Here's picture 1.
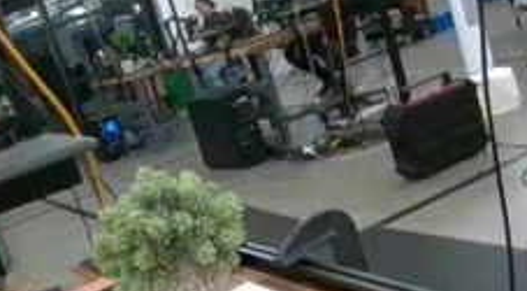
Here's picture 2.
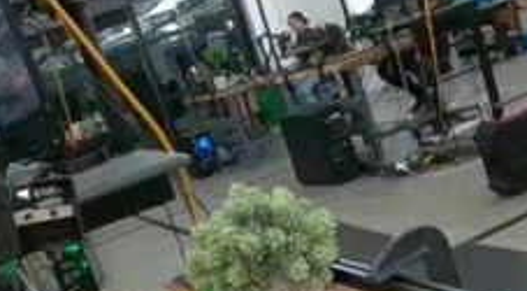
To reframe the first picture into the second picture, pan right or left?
left

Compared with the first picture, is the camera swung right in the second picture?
no

